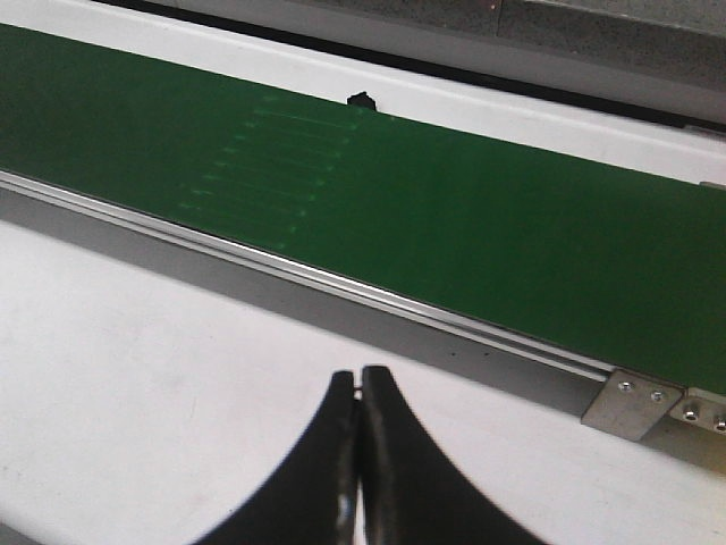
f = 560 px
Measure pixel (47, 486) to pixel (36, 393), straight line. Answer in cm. 6.4
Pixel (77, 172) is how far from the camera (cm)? 39.2
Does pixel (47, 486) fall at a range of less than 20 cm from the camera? no
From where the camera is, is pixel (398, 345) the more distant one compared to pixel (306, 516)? yes
